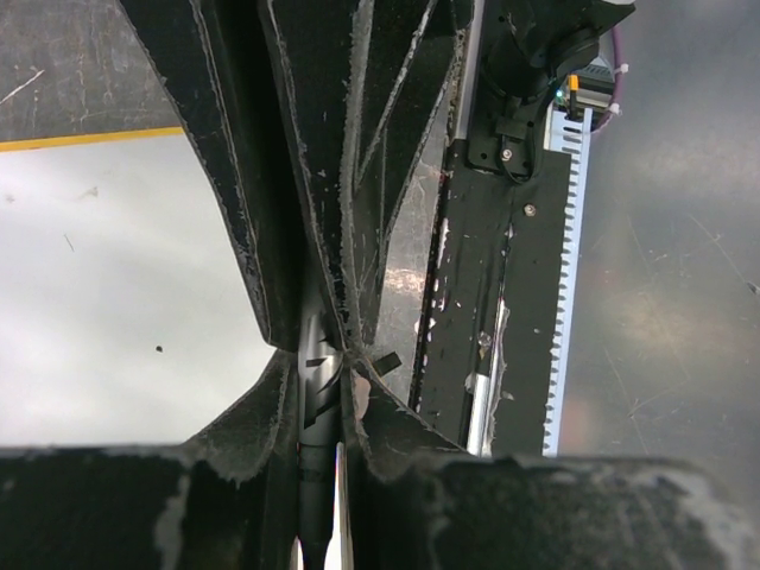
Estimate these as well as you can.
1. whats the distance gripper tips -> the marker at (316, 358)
about 1.6 inches
